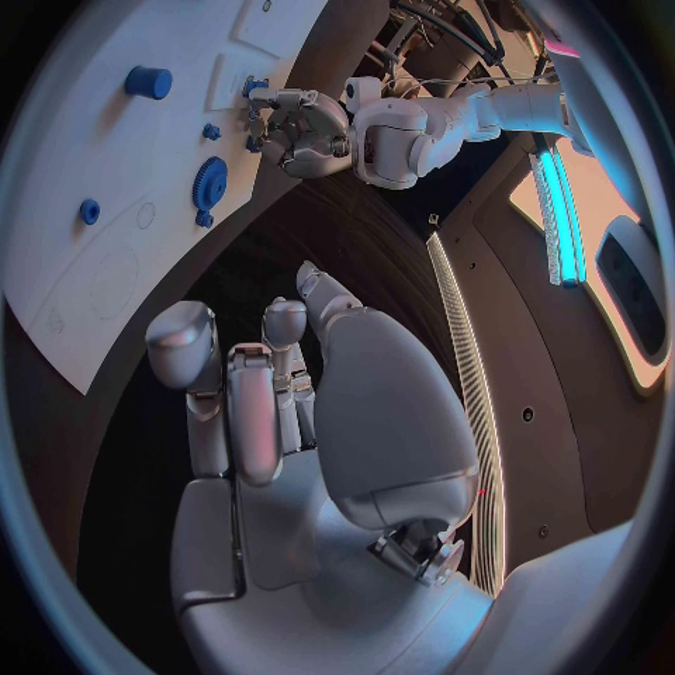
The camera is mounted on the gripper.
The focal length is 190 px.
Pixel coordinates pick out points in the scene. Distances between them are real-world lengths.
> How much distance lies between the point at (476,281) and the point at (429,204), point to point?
That's roughly 161 cm.
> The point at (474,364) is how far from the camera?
136 cm, roughly.
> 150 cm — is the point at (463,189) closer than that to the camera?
No
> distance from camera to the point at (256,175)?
About 32 cm from the camera.
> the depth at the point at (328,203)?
Roughly 152 cm.
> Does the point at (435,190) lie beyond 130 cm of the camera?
Yes
